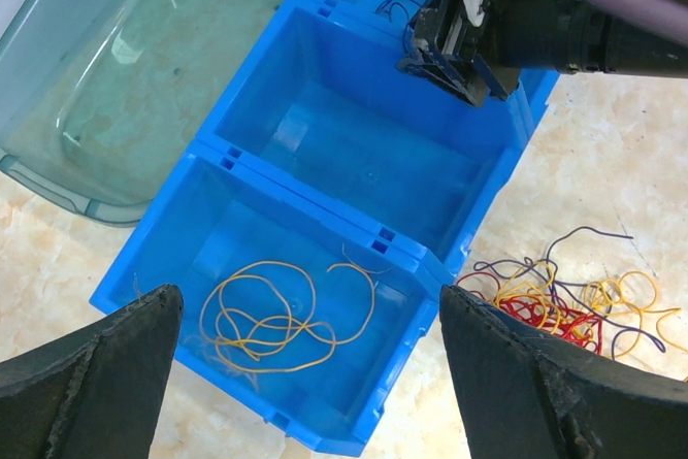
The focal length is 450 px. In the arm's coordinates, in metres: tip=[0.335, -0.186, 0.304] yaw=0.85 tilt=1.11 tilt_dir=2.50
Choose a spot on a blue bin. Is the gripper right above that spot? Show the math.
Blue bin: pixel (226, 221)
Where the gripper would land: (352, 330)
Error right in the image ≈ -0.125 m
Error up in the image ≈ 0.109 m
Image right, in the arm's axes = (cos(yaw), sin(yaw)) = (cos(0.85), sin(0.85)) = (0.660, 0.751)
Image up, in the arm's axes = (-sin(yaw), cos(yaw)) = (-0.751, 0.660)
Move = error right * image right + error up * image up = -0.125 * (0.660, 0.751) + 0.109 * (-0.751, 0.660) = (-0.164, -0.022) m
Target = tip + move = (0.335, -0.186) + (-0.164, -0.022) = (0.171, -0.208) m
Distance to move = sqrt((-0.164)^2 + (-0.022)^2) = 0.165 m
Lined up (within 0.02 m)? 0.165 >= 0.02, so no
